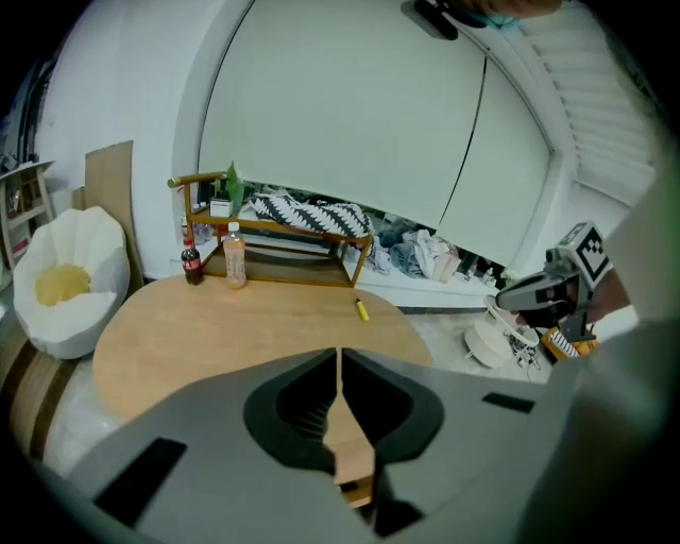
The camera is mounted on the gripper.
Query: The dark cola bottle near (191, 262) and point (482, 209): which one is nearer to the camera? Tell me briefly.
Result: That's the dark cola bottle near (191, 262).
Query: How far is the dark cola bottle near (191, 262) away from point (453, 189)? Tell me briefly.
Result: roughly 162.3cm
Query: Say the depth of point (315, 313). Tell me briefly.
Result: The depth is 51.2cm.
Query: closest to cam between point (303, 298) and point (453, 189)? Tell me briefly.
Result: Should be point (303, 298).
